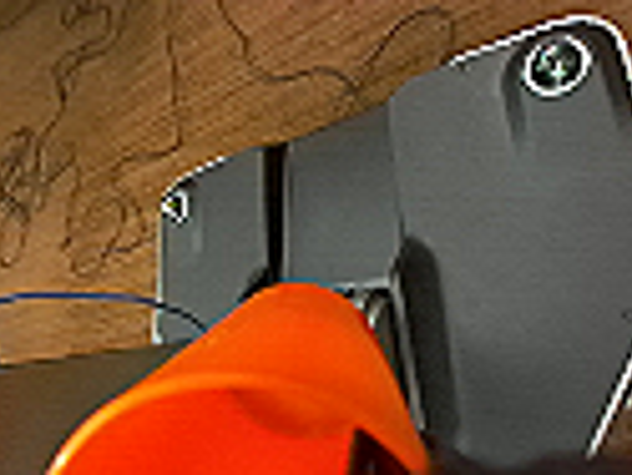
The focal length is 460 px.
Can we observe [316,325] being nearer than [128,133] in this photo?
Yes

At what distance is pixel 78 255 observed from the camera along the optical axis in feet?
4.044

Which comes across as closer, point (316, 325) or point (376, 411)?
point (376, 411)

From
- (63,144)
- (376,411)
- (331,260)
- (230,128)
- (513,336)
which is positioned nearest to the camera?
(376,411)

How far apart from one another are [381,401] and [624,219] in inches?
14.22

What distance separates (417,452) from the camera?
10.3 cm

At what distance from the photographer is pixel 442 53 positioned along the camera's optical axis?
722 mm

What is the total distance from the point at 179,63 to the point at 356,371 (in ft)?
3.515

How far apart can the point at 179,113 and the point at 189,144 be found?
0.081 m

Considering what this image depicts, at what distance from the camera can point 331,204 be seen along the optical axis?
0.609m

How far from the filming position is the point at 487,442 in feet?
1.322

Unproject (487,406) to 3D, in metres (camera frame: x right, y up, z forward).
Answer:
(0.154, -0.152, 0.407)

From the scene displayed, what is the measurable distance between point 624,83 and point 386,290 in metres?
0.276

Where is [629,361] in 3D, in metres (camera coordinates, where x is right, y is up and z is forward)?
(0.246, -0.097, 0.354)

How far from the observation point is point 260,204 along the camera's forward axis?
0.631m

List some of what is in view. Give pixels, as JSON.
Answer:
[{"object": "orange bowl", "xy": [255, 391]}]

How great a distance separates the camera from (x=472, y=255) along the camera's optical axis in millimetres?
440

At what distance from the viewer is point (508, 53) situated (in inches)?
18.03
